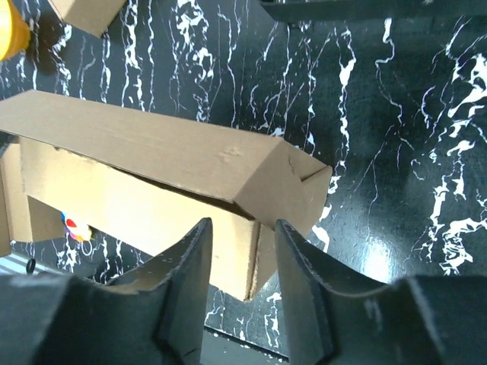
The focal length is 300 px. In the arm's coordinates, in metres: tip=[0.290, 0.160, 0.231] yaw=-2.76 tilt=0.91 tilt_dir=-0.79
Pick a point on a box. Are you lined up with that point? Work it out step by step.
Box: at (218, 172)
Where the gripper would land if it went straight down: (262, 217)
Gap right in the image: about -0.020 m
Gap up in the image: about 0.025 m
Image right, in the arm's axes = (cos(yaw), sin(yaw)) = (cos(-2.76), sin(-2.76)) = (-0.928, -0.372)
Image up, in the arm's axes = (-sin(yaw), cos(yaw)) = (0.372, -0.928)
Move = gap right * image right + gap up * image up = -0.020 * (-0.928, -0.372) + 0.025 * (0.372, -0.928) = (0.028, -0.016) m
Target = tip + move = (0.290, 0.160) + (0.028, -0.016) = (0.318, 0.144) m
Distance to move = sqrt(0.028^2 + (-0.016)^2) = 0.032 m
Lined up (within 0.02 m)? 0.032 >= 0.02, so no
